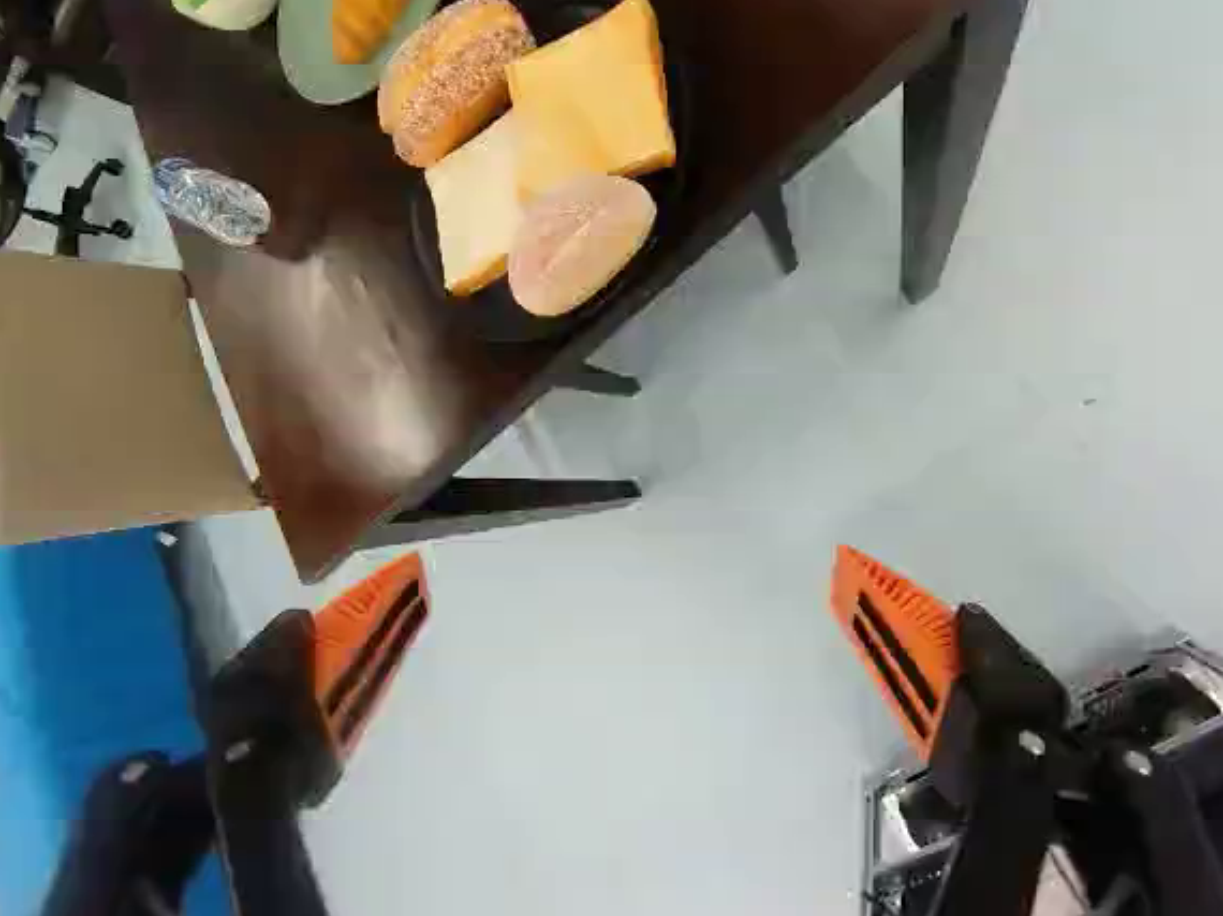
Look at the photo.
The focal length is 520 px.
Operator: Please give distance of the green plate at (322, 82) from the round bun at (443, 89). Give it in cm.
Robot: Looks like 23.6 cm.
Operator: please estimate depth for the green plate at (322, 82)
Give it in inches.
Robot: Looks like 19.8 in.
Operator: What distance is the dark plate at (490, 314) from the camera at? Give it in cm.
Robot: Depth: 40.7 cm.
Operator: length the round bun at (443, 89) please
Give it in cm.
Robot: Maybe 12.9 cm.
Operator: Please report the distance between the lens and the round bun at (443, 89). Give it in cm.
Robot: That's 37.2 cm.
